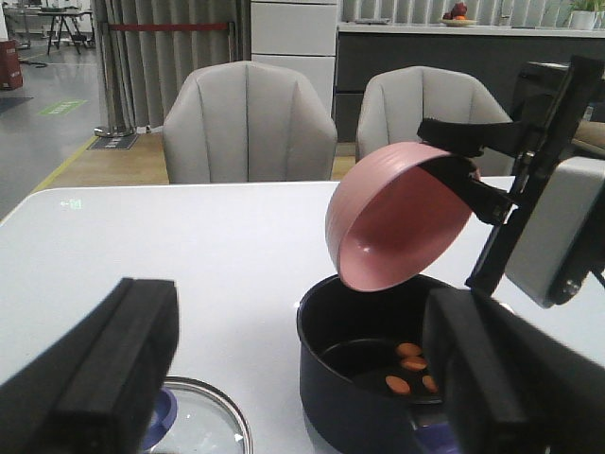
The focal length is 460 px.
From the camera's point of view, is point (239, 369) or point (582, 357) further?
point (239, 369)

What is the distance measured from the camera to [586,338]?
508 mm

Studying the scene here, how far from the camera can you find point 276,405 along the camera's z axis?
1.386 feet

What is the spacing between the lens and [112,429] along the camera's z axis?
0.231 feet

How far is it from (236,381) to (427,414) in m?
0.196

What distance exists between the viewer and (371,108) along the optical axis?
130.7 cm

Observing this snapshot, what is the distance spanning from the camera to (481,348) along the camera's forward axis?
0.089m

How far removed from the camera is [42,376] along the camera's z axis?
0.072m

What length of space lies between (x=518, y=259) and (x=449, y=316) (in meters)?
0.160

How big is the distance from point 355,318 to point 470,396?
414 mm

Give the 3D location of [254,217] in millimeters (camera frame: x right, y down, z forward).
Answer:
(-82, 19, 781)

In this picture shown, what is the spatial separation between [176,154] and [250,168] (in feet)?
0.783

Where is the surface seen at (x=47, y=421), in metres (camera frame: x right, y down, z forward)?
(-0.036, 0.030, 0.065)

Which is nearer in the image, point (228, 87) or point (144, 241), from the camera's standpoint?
point (144, 241)

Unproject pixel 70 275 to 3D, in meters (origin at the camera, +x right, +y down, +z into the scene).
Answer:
(-0.302, 0.090, 0.606)

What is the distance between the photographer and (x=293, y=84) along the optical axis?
4.362 feet

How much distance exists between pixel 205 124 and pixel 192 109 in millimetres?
59

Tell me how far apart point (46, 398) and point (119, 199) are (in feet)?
2.674

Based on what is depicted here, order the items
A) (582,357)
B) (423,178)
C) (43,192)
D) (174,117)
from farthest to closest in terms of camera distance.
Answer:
(174,117)
(43,192)
(423,178)
(582,357)

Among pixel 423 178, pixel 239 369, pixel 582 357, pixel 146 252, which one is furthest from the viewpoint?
pixel 146 252

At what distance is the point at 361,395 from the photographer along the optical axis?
331 millimetres

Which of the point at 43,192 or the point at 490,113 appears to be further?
the point at 490,113

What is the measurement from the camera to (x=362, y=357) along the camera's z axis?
0.478 meters
